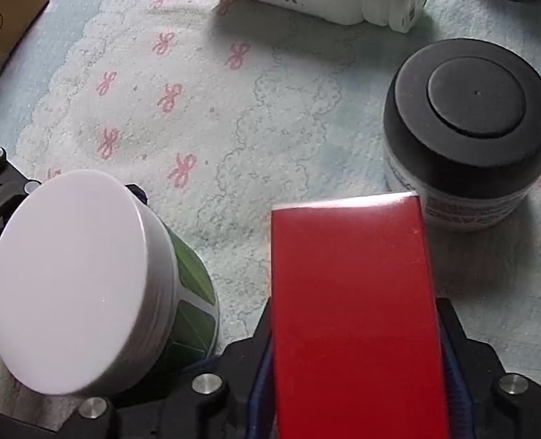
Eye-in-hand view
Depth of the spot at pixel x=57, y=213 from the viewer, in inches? 4.2 in
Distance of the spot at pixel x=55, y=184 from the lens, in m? 0.111 m
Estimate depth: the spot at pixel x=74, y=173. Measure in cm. 11.0 cm
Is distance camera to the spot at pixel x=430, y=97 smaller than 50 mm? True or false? false
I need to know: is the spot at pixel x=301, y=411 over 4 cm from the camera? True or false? true
